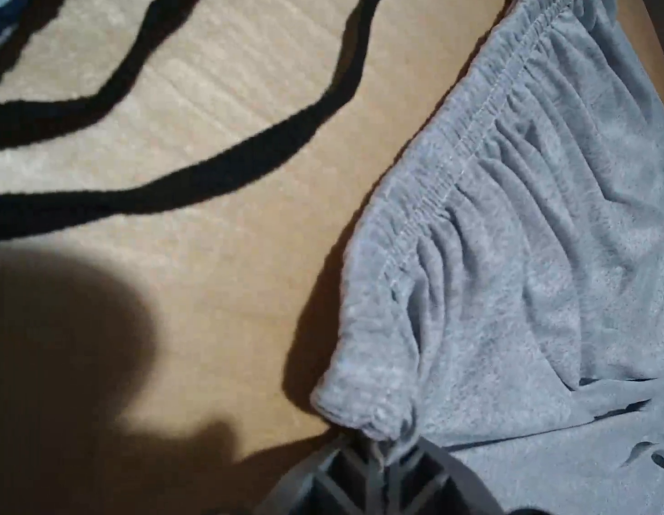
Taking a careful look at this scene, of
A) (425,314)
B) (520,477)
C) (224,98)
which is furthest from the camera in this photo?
(520,477)

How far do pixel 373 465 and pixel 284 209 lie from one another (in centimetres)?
6.4

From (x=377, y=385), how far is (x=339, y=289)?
0.084 feet

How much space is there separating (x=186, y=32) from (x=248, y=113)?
0.069 ft

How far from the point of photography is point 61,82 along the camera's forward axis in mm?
80

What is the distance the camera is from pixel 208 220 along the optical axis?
95 millimetres

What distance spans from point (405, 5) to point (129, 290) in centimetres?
11.8

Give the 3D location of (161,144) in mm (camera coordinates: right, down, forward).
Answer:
(-34, -23, 91)

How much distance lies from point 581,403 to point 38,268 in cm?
21.7

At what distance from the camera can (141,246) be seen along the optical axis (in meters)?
0.09

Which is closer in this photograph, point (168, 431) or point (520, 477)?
point (168, 431)

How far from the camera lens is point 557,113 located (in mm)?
186

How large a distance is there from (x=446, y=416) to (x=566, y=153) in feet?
0.44

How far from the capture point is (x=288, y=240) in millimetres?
106

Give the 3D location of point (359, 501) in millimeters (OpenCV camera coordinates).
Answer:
(5, 52, 89)

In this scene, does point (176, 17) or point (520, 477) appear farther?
point (520, 477)

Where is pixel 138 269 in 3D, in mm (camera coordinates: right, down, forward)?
(-37, 2, 86)

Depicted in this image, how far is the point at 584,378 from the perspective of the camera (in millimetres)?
204

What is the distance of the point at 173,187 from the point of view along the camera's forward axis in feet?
0.30

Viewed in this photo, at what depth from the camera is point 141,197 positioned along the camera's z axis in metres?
0.09

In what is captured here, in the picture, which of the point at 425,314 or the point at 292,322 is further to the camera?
the point at 425,314

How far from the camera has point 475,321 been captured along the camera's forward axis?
143 millimetres

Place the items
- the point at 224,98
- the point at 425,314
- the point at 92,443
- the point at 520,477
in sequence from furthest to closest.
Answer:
1. the point at 520,477
2. the point at 425,314
3. the point at 224,98
4. the point at 92,443
